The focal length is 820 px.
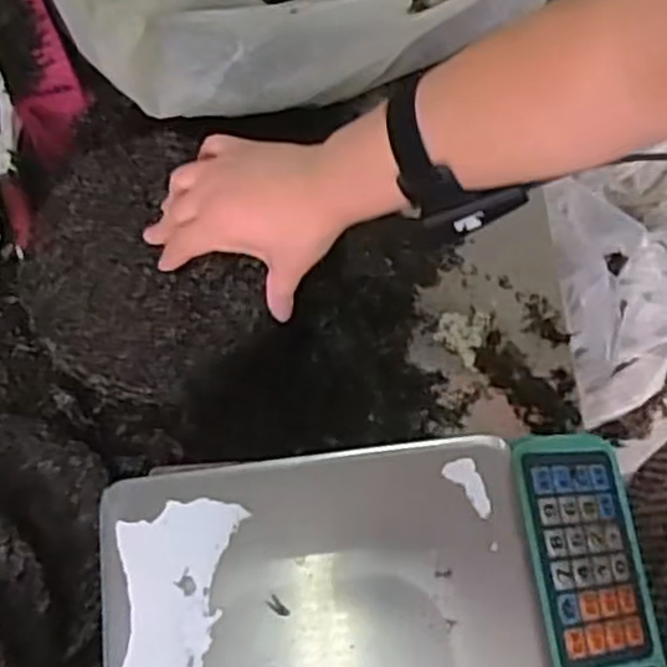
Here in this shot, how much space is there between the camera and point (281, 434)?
64.2 cm

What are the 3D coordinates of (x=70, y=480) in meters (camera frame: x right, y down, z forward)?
(-0.202, 0.112, 0.636)

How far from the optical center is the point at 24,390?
0.672 meters

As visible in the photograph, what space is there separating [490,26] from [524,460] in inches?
16.94

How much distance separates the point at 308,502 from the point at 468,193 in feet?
0.665

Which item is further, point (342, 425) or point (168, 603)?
point (342, 425)

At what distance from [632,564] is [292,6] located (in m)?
0.456

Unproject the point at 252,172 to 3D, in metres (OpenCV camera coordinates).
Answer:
(-0.053, -0.107, 0.535)

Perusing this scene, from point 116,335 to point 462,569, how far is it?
307mm

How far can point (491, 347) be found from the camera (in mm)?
681

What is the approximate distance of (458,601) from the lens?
0.445 m

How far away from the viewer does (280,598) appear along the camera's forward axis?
45.2cm

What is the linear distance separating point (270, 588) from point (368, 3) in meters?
0.437

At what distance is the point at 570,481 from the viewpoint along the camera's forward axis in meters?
0.508

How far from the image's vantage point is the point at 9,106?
0.711 meters

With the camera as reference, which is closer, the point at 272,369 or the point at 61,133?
the point at 272,369

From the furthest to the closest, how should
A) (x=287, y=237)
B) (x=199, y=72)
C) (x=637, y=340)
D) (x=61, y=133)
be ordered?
(x=637, y=340) > (x=61, y=133) > (x=199, y=72) > (x=287, y=237)

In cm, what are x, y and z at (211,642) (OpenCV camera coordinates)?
(-6.5, 16.3, 44.5)

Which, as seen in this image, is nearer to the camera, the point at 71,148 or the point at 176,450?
the point at 176,450

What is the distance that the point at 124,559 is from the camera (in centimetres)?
45.7

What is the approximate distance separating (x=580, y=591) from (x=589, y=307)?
52.0 centimetres

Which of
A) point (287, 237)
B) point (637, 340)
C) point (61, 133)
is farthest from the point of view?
point (637, 340)

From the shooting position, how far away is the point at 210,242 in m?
0.557
